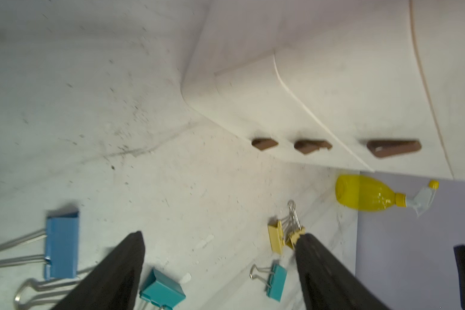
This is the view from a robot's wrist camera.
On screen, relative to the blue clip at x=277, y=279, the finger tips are higher.
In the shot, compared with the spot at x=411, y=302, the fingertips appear higher.
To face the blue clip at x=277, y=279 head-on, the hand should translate 4 inches right and 12 inches down.
